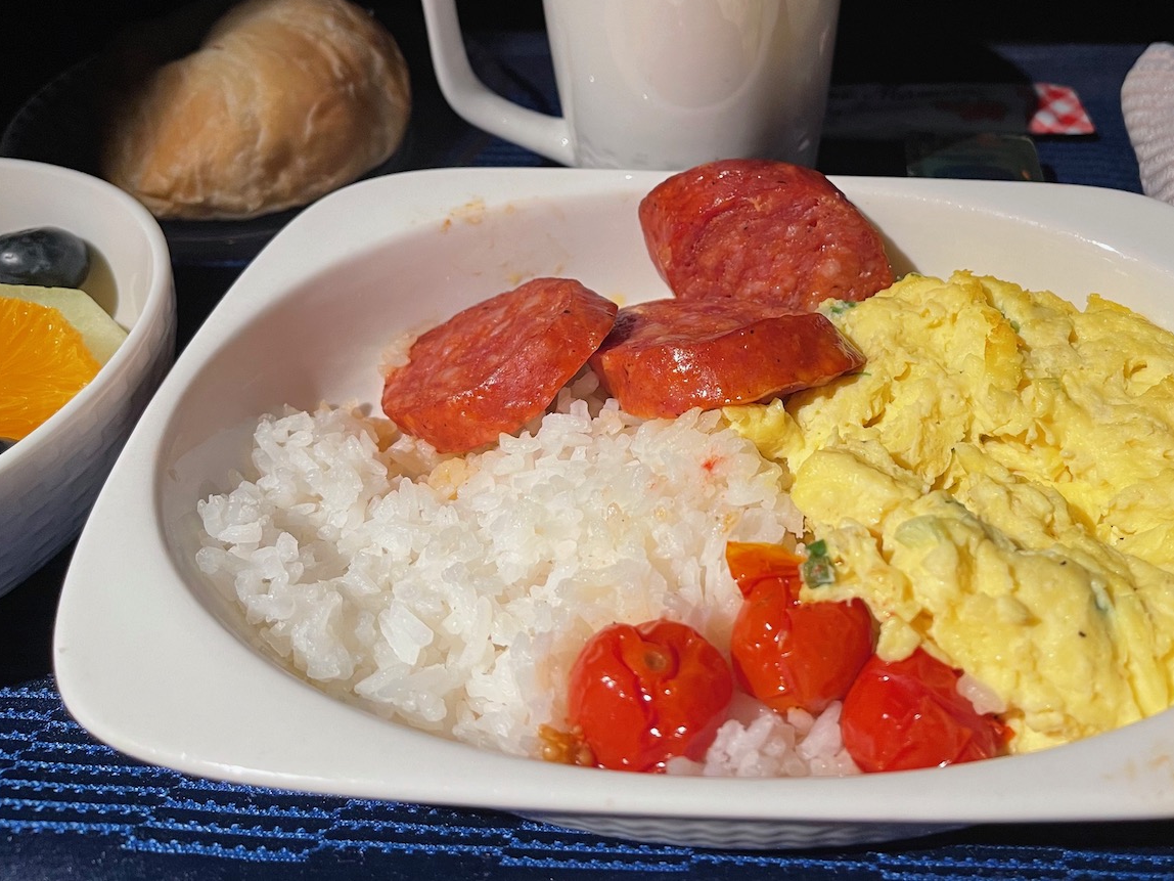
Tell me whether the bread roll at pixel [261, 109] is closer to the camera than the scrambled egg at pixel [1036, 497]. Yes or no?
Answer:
No
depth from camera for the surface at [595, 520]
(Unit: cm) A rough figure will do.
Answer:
The camera sees the surface at [595, 520] at a depth of 24 centimetres.
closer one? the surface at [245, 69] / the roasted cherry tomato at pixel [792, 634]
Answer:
For the surface at [245, 69] versus the roasted cherry tomato at pixel [792, 634], closer to the camera is the roasted cherry tomato at pixel [792, 634].
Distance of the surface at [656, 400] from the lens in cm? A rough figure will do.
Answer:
Measured from the camera, the surface at [656, 400] is 25 centimetres away.
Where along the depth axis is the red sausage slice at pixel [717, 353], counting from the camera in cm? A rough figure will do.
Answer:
The range from the camera to the red sausage slice at pixel [717, 353] is 24 centimetres.
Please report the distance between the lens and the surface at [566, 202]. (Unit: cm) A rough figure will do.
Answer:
The surface at [566, 202] sits 28 centimetres from the camera.
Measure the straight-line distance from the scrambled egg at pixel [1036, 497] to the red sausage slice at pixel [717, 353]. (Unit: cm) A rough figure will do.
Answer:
Measured in 3D, the distance from the scrambled egg at pixel [1036, 497] to the red sausage slice at pixel [717, 353] is 6 centimetres.
